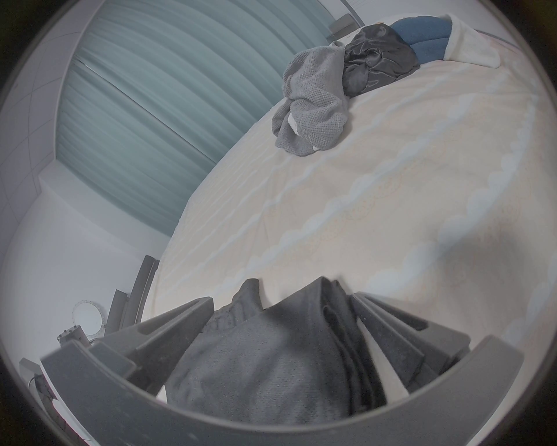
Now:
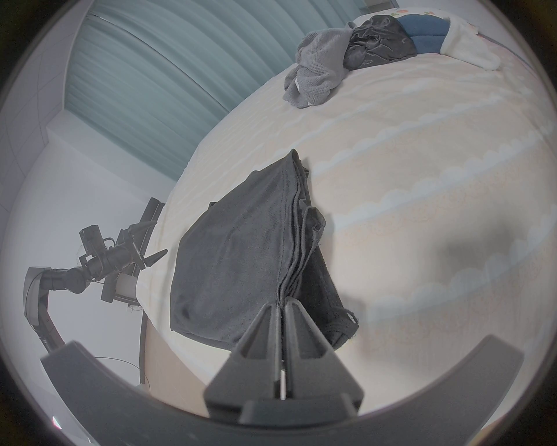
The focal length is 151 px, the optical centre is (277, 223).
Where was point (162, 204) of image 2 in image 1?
[156, 263]
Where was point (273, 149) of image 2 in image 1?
[277, 229]
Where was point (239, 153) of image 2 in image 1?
[229, 224]
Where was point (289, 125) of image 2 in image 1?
[294, 184]
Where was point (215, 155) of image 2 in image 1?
[203, 220]
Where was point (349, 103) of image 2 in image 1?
[384, 143]
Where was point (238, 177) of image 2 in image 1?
[230, 269]
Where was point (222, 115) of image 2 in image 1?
[209, 168]
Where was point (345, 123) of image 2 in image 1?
[398, 181]
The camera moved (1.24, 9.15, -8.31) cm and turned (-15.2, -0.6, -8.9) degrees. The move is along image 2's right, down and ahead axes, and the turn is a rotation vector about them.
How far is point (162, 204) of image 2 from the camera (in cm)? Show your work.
Match in image 1: (156, 263)
Lens distortion: too large to triangulate
Estimated depth ~ 202.2 cm
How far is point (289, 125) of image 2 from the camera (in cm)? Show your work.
Match in image 1: (294, 184)
Lens distortion: too large to triangulate
Estimated depth ~ 25.9 cm
